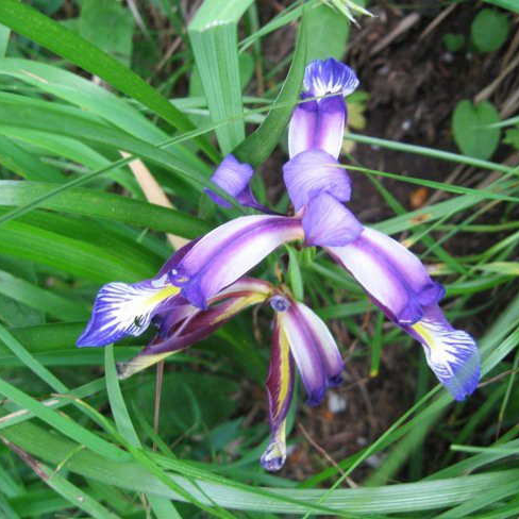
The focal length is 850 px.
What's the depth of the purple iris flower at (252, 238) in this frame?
Its depth is about 0.159 metres.
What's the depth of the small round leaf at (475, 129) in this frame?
Its depth is about 0.222 metres.
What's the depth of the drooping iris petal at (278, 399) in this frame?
Its depth is about 0.176 metres.
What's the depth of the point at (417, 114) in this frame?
Its depth is about 0.247 metres.
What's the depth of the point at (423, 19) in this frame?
Its depth is about 0.241 metres.
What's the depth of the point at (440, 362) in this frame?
Its depth is about 0.159 metres.
